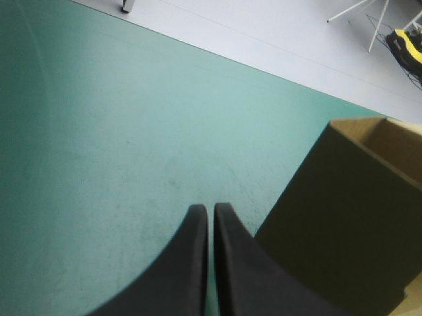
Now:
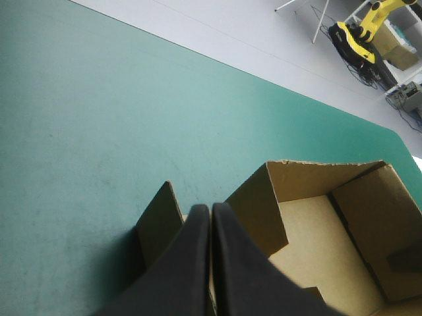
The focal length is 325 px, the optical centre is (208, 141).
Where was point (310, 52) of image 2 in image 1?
[365, 62]
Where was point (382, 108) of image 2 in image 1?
out of view
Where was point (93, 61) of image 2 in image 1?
[160, 77]
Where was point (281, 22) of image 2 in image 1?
[334, 33]
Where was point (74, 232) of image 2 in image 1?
[147, 225]
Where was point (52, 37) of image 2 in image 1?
[126, 58]
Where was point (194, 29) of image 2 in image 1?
[245, 44]
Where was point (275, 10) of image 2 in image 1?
[328, 21]
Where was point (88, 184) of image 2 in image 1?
[157, 184]
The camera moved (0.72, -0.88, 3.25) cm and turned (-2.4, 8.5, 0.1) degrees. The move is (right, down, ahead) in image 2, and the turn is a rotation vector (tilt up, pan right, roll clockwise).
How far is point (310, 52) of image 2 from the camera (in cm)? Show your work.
In image 1: (365, 62)
Lens distortion: small
With the camera's turn undone = (365, 62) rotated by (2.4, -8.5, -0.1) degrees = (310, 52)
Disparity in x = 310 - 310 = 0 px, too small to triangulate
Depth ~ 301.0 cm
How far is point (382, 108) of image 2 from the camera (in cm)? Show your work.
In image 1: out of view, so can't triangulate
Depth ~ 328.5 cm
